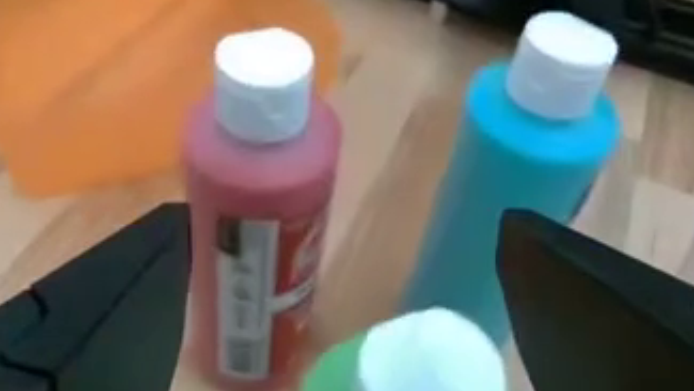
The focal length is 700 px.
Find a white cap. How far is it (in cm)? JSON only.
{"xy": [432, 366], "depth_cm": 12.8}
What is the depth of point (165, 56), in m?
0.45
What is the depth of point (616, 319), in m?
0.07
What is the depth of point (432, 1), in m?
0.50
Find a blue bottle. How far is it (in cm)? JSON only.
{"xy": [541, 120], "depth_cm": 21.7}
